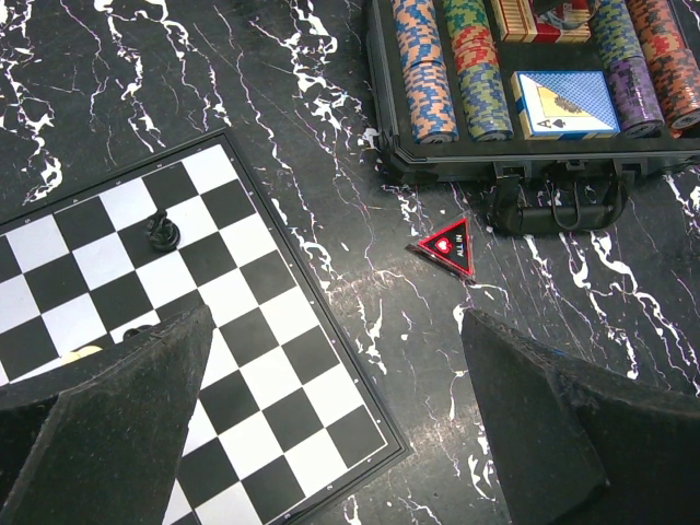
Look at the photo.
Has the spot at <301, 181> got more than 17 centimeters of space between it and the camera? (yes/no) yes
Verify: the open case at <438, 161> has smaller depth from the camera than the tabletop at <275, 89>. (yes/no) yes
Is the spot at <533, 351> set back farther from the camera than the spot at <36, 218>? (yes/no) no
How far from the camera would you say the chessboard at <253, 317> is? approx. 33.8 centimeters
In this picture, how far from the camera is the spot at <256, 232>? approx. 35.6 centimeters
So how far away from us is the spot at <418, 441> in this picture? approx. 35.4 centimeters
